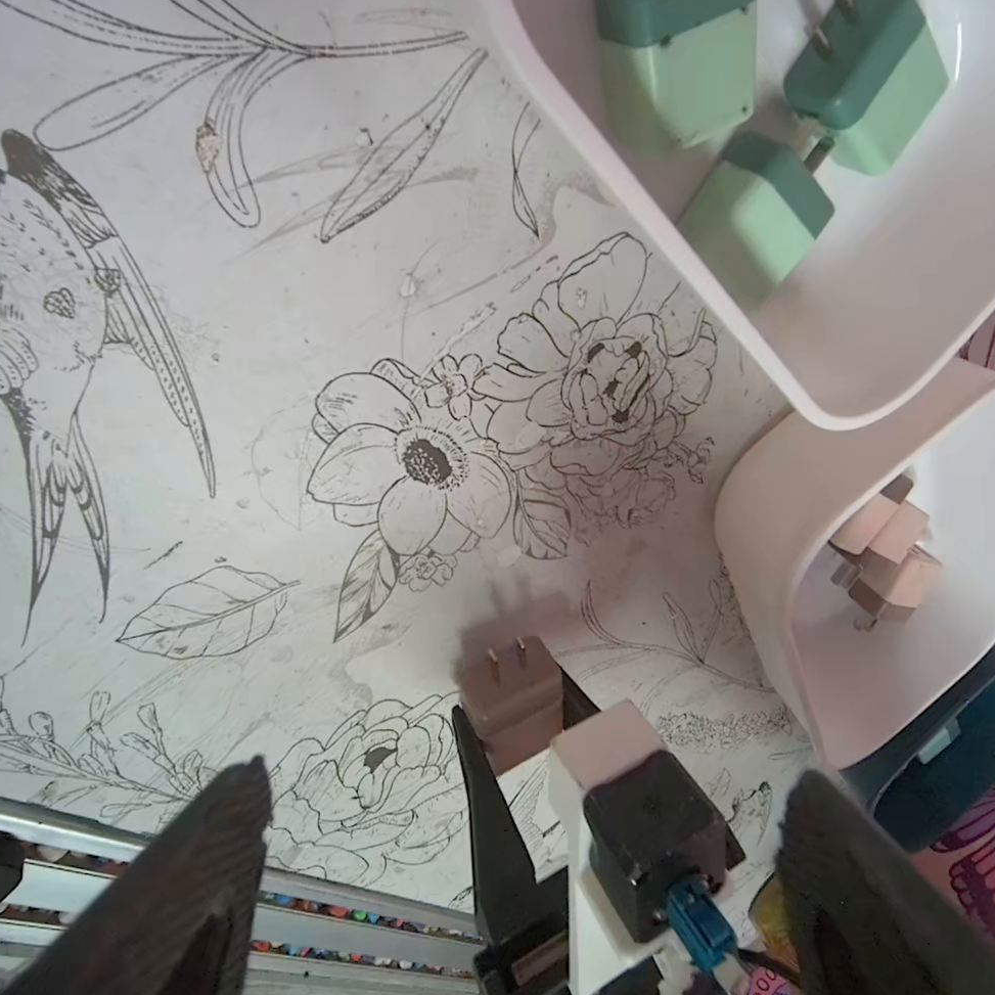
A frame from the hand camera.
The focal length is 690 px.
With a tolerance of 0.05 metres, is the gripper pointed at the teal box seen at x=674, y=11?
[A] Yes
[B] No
[B]

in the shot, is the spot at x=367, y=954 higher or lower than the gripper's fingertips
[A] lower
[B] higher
[A]

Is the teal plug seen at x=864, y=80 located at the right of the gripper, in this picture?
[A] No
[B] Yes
[B]

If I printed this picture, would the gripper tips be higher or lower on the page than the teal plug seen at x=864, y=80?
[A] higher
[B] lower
[B]

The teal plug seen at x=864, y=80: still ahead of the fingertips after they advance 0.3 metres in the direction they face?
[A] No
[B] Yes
[A]

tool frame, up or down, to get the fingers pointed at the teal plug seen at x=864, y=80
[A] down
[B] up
[B]

